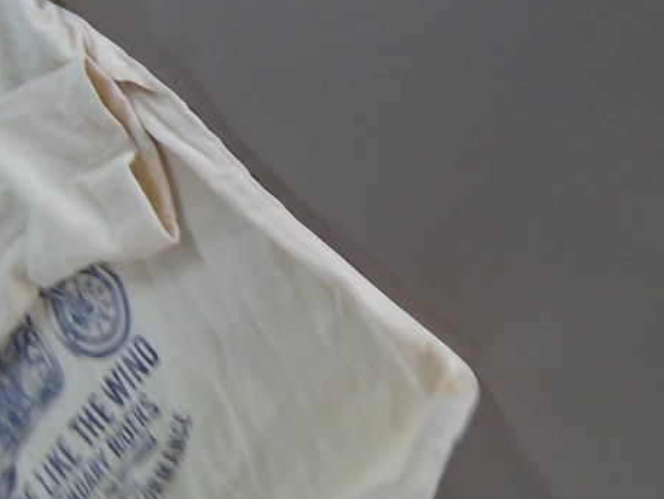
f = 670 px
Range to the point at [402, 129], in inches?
The range from the camera to the point at [402, 129] is 10.8 in.

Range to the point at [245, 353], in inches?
The range from the camera to the point at [245, 353] is 11.9 in.

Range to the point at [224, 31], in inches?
The range from the camera to the point at [224, 31] is 11.7 in.

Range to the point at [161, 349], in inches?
The range from the camera to the point at [161, 349] is 12.6 in.

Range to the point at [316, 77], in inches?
The range from the camera to the point at [316, 77] is 11.2 in.

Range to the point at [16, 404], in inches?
The range from the camera to the point at [16, 404] is 14.4 in.

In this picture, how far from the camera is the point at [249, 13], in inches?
The image puts the point at [249, 13] at a depth of 11.5 in.

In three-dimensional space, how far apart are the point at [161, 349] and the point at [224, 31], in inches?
A string stretched from the point at [161, 349] to the point at [224, 31] would measure 5.9 in.

